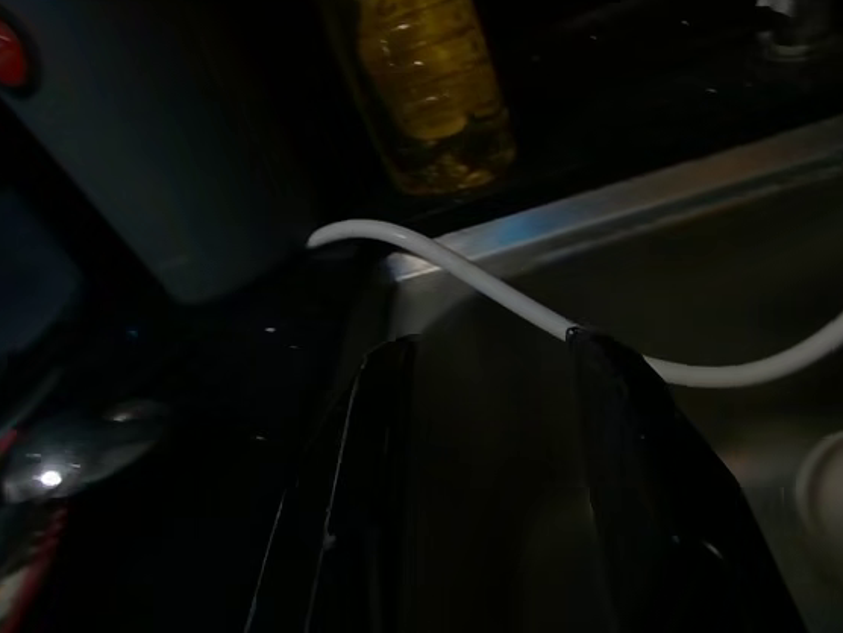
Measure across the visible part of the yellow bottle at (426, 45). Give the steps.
Real span: about 7.0 cm
Endpoints: (362, 64), (482, 30)
Span in pixels = sqrt((482 - 362)^2 + (64 - 30)^2) = 125 px
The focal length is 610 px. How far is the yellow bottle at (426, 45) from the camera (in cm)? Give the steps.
Distance from the camera = focal length * real span / span in pixels = 610 * 7.0 / 125 = 34.2 cm
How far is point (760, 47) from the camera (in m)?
0.339
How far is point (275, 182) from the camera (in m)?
0.338
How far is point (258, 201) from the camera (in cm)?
33.1
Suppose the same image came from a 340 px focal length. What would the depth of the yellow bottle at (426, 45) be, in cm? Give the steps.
Distance from the camera = focal length * real span / span in pixels = 340 * 7.0 / 125 = 19.0 cm
